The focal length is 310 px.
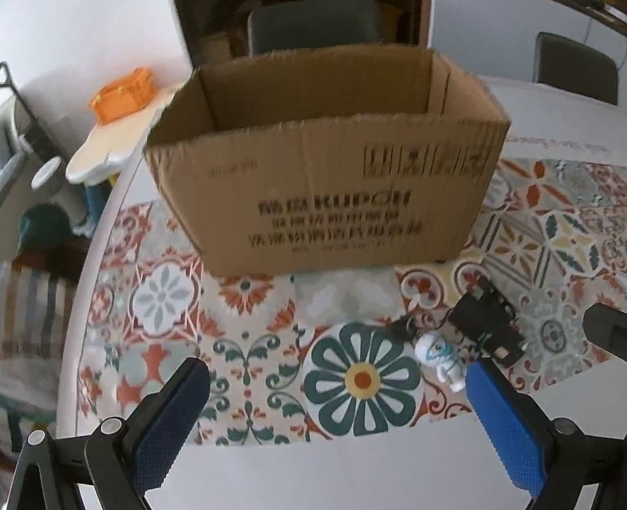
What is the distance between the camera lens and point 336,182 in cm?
19.3

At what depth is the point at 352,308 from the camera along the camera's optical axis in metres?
0.261

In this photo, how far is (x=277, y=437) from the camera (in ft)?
0.677

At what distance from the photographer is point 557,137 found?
390 mm

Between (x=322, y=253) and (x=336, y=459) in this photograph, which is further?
(x=322, y=253)

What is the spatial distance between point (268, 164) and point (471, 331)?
196 millimetres

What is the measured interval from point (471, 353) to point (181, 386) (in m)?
0.222

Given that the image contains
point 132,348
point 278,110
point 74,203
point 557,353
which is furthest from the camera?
point 74,203

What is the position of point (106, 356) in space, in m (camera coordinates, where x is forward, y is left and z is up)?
(0.256, 0.213, -0.098)

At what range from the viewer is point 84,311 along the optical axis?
0.948 ft

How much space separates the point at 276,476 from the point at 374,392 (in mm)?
100

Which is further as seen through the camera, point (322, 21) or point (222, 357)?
point (322, 21)

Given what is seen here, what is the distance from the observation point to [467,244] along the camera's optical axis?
28.5 cm

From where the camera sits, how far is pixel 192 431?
0.698 feet

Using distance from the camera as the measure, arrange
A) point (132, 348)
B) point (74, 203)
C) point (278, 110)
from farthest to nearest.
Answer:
point (74, 203) > point (278, 110) > point (132, 348)

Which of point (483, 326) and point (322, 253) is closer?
point (483, 326)

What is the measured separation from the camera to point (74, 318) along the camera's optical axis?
28.2 cm

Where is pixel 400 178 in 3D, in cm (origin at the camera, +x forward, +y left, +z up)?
(19.0, -5.5, 4.9)

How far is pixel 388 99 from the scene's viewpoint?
284 millimetres

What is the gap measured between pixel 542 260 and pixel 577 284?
0.050 metres

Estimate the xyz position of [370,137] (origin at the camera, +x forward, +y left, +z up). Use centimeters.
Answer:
(16.5, -3.1, 6.6)

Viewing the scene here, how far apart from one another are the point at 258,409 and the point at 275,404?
0.014 metres

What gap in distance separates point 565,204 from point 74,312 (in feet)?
2.031
